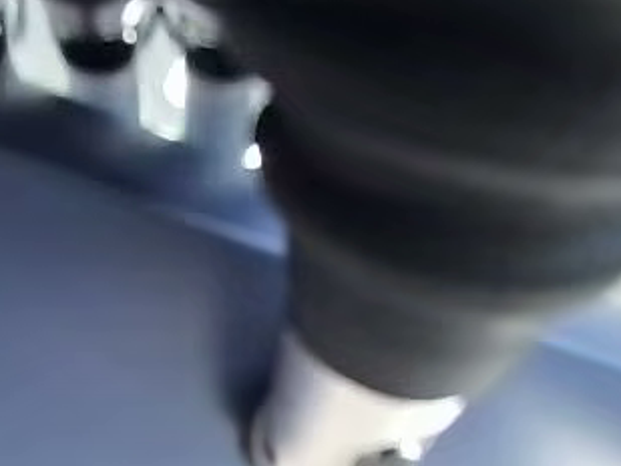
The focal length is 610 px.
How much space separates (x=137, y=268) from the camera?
0.290 ft

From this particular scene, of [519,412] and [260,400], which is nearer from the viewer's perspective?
[260,400]

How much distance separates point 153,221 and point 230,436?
5.3 centimetres

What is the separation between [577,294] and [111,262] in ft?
0.197

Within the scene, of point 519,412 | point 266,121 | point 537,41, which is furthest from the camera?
point 519,412

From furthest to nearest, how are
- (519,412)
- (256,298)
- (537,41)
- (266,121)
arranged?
(519,412)
(256,298)
(266,121)
(537,41)

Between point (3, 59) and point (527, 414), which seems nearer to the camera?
point (3, 59)

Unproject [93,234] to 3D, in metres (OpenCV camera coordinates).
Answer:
(-0.031, 0.000, 0.083)

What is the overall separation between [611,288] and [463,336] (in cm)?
1.6

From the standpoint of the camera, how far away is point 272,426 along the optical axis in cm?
10.7

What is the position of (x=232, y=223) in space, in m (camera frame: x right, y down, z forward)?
(-0.012, -0.002, 0.093)

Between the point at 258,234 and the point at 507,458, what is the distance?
85 mm

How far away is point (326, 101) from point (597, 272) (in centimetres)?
3.2

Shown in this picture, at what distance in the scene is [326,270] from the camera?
0.234 ft

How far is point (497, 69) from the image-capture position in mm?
49

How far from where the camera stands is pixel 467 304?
0.067m

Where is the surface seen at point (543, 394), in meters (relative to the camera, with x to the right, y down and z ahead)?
(0.045, 0.032, 0.126)

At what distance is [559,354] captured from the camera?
119mm

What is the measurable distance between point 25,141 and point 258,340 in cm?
4.8

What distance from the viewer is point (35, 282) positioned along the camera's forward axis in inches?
3.55

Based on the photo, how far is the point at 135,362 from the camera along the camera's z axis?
0.104 metres

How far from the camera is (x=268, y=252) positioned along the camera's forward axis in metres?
0.094
